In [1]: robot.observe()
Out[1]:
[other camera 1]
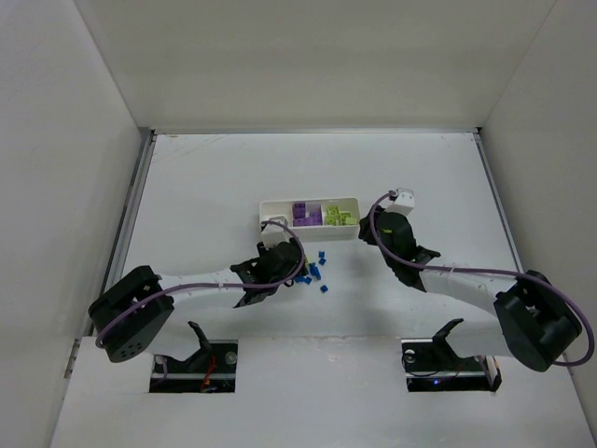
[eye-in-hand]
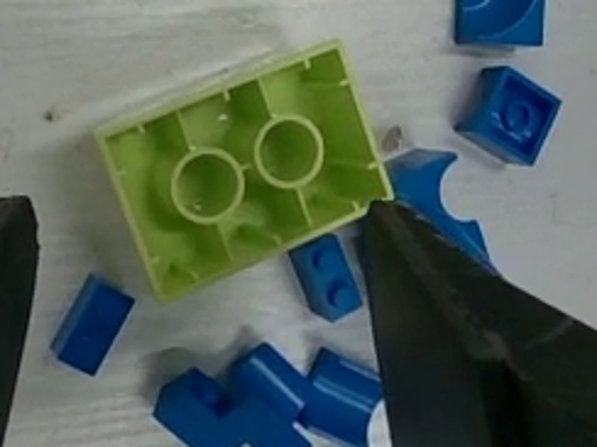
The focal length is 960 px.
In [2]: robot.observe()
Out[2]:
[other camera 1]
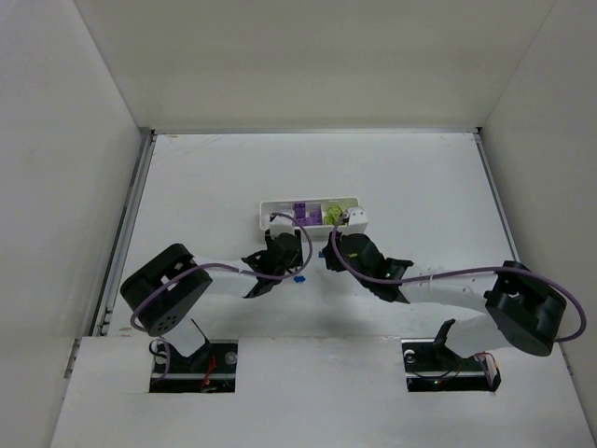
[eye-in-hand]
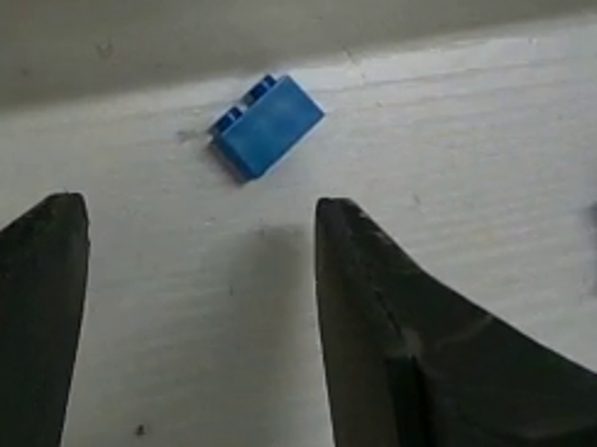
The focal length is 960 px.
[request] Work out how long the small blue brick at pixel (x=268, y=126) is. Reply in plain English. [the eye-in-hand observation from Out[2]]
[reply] Physically, the small blue brick at pixel (x=268, y=126) is about 0.018 m in length.
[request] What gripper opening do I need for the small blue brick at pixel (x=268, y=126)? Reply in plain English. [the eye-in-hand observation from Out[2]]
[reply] The small blue brick at pixel (x=268, y=126) is roughly 0.012 m across.
